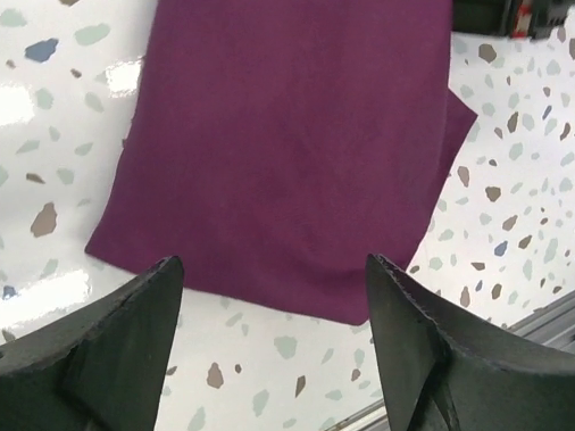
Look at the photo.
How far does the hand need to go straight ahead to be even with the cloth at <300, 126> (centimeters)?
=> 14.3 centimeters more.
